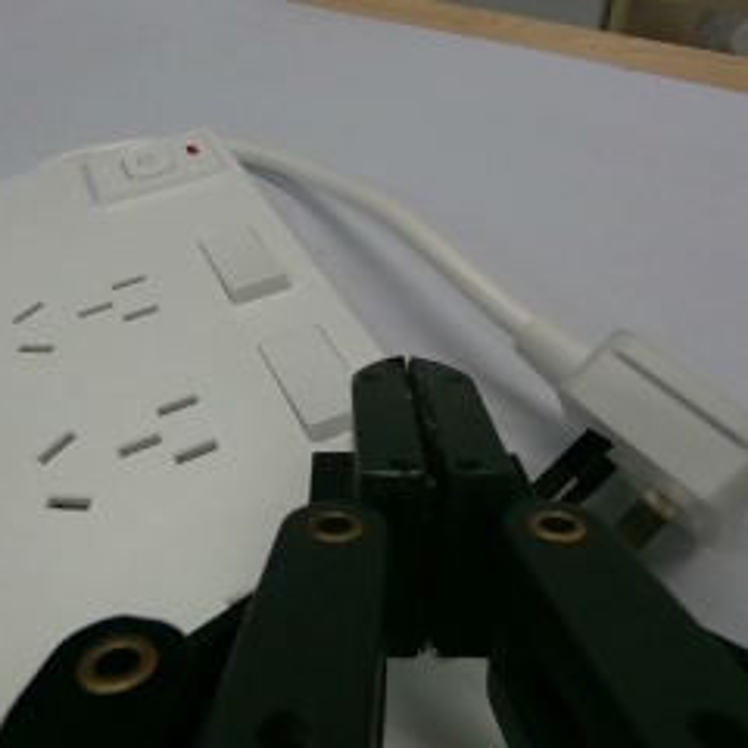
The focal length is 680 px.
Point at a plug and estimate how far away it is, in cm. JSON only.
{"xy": [699, 456], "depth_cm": 10.7}
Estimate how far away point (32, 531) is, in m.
0.112
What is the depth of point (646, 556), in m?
0.129
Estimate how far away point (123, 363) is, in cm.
13.9
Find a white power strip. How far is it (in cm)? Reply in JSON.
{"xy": [157, 344], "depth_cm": 14.3}
